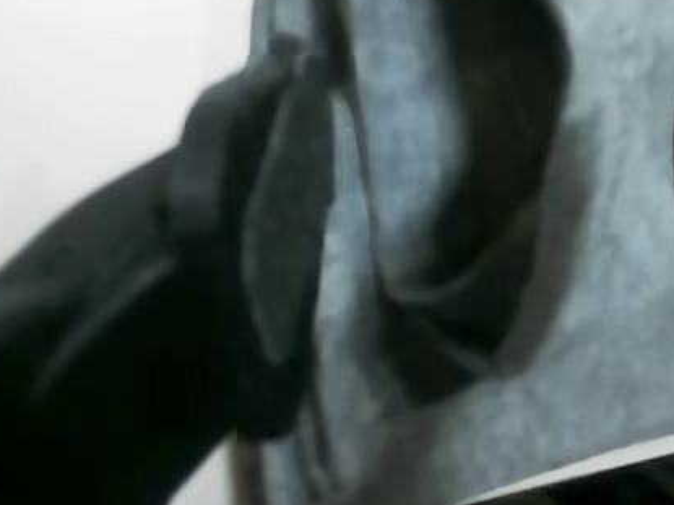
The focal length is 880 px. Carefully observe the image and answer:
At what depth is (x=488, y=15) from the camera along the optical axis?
0.555ft

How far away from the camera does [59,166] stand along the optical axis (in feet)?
0.510

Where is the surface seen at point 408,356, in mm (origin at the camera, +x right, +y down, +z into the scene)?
(15, 21, 182)

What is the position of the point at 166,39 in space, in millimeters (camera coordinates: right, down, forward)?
(-28, -37, 159)

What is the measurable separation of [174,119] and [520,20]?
6.8cm

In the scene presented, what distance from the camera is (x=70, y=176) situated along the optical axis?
0.513 ft

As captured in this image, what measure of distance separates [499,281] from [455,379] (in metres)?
0.023

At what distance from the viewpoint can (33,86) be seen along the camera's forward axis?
152 mm

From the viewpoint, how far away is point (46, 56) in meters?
0.153

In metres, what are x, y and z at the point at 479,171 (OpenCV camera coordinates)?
(0.029, -0.016, 0.175)

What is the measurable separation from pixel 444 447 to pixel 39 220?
0.089 metres

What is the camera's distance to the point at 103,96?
0.513 feet

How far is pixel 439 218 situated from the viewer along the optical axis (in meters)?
0.177

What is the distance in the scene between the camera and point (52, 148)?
6.09 inches

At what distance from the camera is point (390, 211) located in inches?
6.85

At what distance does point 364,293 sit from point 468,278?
0.021m
